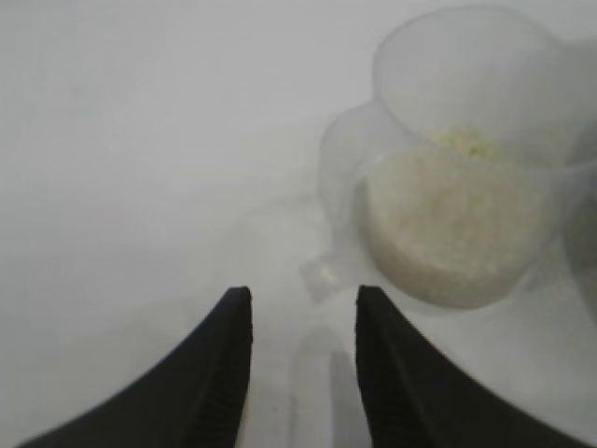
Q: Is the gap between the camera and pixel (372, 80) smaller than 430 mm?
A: yep
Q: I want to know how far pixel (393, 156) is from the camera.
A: 22.5 cm
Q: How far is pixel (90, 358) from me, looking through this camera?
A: 16.8 cm
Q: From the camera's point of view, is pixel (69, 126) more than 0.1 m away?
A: yep
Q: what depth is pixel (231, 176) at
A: 21.9 cm
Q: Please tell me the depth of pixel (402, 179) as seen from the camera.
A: 21.3 cm
